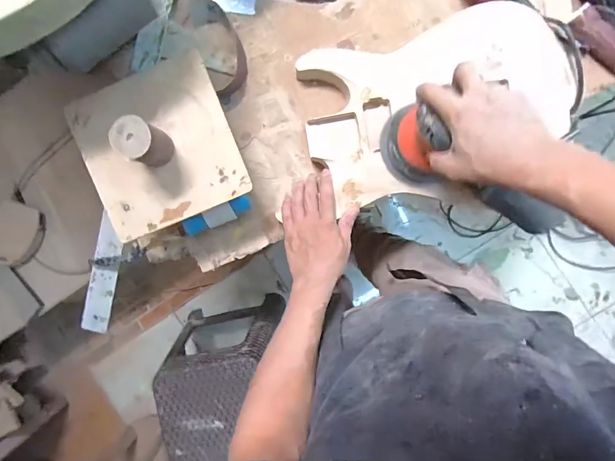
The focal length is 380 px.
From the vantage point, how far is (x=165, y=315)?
4.434 feet

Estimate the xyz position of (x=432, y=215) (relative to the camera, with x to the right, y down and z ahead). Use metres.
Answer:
(0.426, -0.054, 1.364)

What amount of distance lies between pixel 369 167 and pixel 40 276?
0.96 metres

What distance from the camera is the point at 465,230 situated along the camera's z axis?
136.4cm

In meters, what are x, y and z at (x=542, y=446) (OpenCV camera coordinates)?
(0.121, 0.113, 0.211)

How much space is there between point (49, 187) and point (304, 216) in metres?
0.85

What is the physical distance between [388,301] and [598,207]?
25.6cm

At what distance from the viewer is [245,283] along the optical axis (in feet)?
4.54

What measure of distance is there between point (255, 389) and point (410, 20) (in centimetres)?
59.0

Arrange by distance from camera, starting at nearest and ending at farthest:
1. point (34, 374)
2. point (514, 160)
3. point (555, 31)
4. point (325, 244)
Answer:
1. point (514, 160)
2. point (325, 244)
3. point (555, 31)
4. point (34, 374)

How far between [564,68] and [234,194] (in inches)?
21.19

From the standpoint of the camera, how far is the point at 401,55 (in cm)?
58.2

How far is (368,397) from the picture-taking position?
34.2cm

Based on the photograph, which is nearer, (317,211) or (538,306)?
(317,211)

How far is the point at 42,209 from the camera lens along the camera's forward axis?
0.99 metres

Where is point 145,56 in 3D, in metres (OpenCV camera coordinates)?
(-0.267, -0.287, 0.591)

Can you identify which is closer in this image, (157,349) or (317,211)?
(317,211)

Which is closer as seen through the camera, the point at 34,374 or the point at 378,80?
the point at 378,80

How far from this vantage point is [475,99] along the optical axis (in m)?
0.41

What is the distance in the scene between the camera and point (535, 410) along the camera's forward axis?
229mm

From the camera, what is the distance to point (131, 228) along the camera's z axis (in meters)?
0.49

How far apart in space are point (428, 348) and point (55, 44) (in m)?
0.47

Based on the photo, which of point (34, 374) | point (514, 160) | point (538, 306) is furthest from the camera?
point (538, 306)
